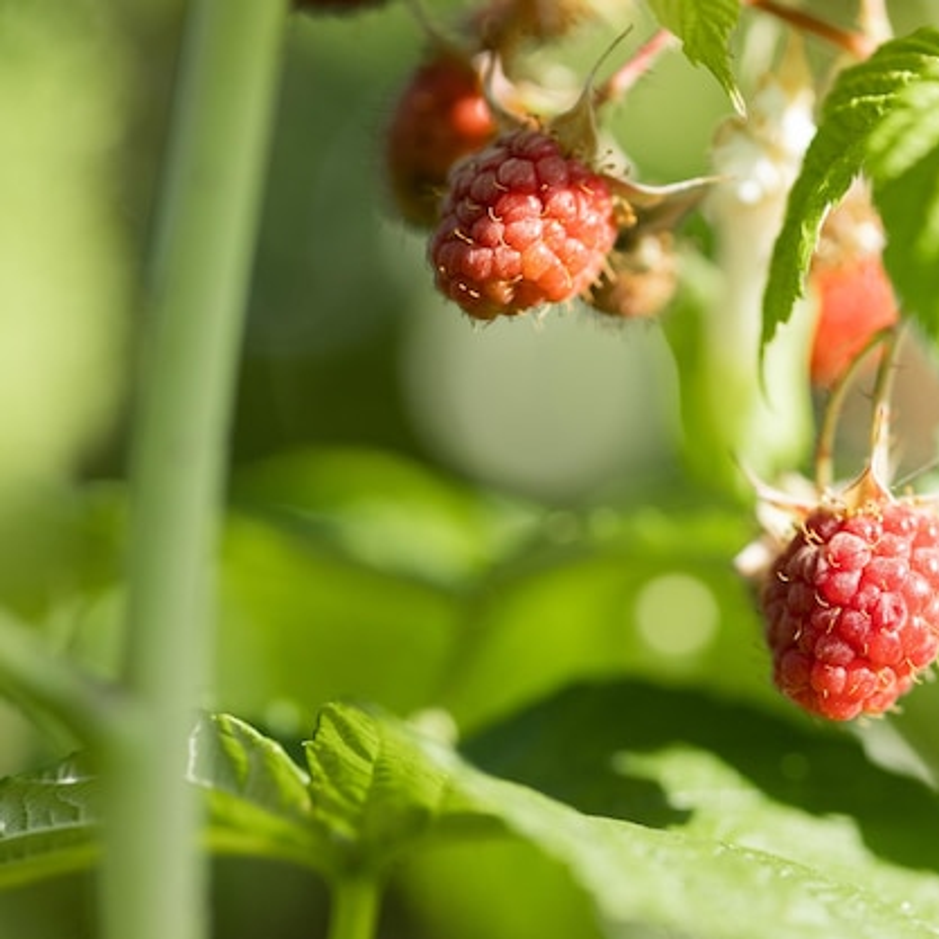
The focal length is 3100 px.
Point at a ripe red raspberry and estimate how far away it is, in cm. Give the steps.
Position in the image: (861, 606)
Opposite edges: (800, 703), (924, 505)
Apparent span = sqrt((924 - 800)**2 + (703 - 505)**2) = 234 px
Real span ~ 2.0 cm
Depth = focal length * real span / apparent span = 3100 * 2.0 / 234 = 26.5 cm
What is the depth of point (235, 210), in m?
0.22
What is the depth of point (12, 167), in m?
0.45
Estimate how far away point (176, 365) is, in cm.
21.9
